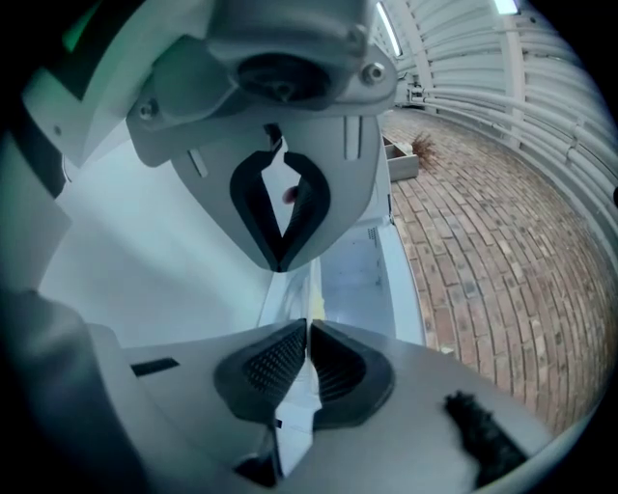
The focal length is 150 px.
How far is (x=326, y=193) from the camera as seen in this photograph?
0.077 metres

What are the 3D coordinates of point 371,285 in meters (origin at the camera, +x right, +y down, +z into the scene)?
(0.166, 0.106, 0.372)

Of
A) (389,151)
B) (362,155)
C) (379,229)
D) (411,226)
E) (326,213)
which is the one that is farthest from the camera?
(389,151)

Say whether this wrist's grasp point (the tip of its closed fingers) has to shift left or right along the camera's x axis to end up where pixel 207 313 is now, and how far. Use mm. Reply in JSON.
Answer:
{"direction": "left", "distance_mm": 122}

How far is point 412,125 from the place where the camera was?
1.222m

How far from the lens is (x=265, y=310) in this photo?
0.772ft

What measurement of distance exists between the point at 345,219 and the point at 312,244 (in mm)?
30

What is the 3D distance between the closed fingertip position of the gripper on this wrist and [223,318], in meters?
0.133

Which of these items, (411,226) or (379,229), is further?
(411,226)

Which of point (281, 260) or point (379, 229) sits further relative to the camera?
point (379, 229)

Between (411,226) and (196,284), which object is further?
(411,226)

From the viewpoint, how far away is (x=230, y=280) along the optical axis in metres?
0.193

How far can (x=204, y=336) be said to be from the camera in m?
0.139

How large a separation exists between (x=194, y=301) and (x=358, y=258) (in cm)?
30.4

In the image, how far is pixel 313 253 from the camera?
4.33 inches

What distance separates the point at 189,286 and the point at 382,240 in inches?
10.71

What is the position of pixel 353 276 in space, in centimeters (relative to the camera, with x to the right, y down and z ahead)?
(11.4, 7.9, 36.7)

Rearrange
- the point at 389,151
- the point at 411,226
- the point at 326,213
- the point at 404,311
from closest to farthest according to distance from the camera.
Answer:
the point at 326,213
the point at 404,311
the point at 411,226
the point at 389,151

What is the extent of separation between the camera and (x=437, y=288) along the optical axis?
35.1 centimetres

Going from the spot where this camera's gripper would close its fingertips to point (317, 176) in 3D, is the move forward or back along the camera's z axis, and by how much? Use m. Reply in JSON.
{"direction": "back", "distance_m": 0.036}

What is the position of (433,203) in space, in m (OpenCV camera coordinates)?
(0.560, -0.197, 0.535)

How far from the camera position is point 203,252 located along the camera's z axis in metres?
0.166

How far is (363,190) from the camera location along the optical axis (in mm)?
73

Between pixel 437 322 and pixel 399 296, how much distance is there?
327 millimetres

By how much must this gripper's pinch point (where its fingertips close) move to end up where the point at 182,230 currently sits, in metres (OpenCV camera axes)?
(-0.147, -0.073, 0.037)

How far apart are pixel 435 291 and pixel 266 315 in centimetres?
46.6

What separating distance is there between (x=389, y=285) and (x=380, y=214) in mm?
120
